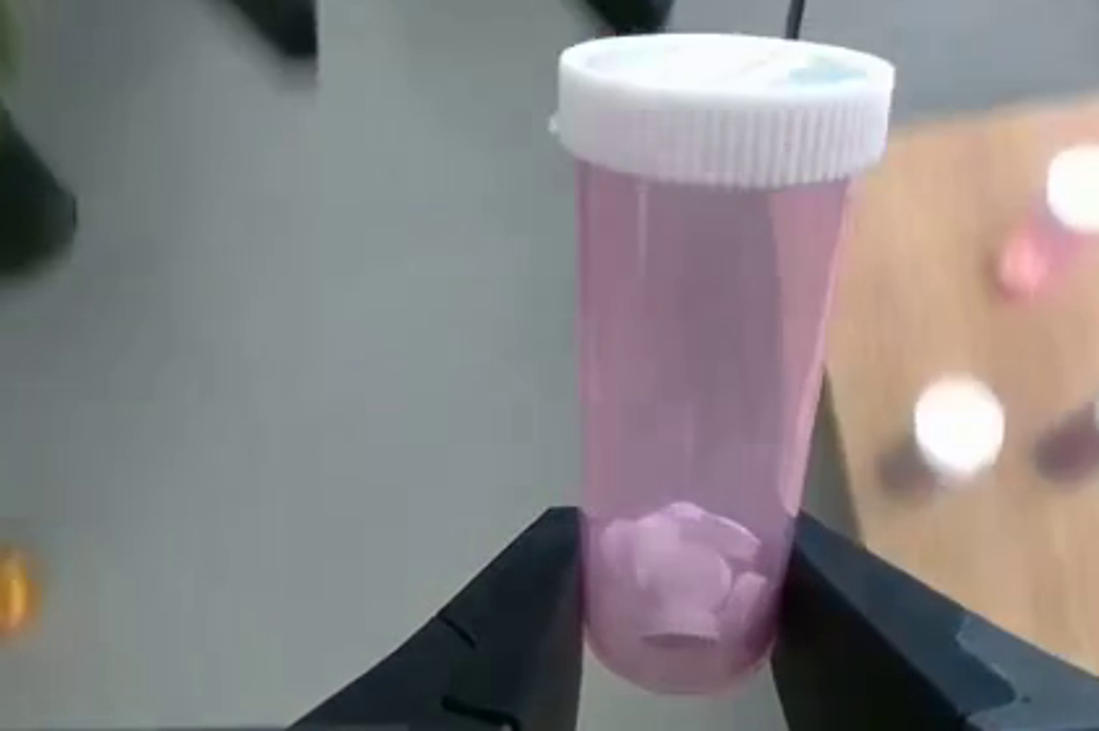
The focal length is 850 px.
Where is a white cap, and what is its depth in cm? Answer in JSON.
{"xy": [729, 110], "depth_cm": 6.0}
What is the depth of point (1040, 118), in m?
0.350
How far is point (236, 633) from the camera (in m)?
0.362
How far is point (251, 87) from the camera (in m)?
0.448
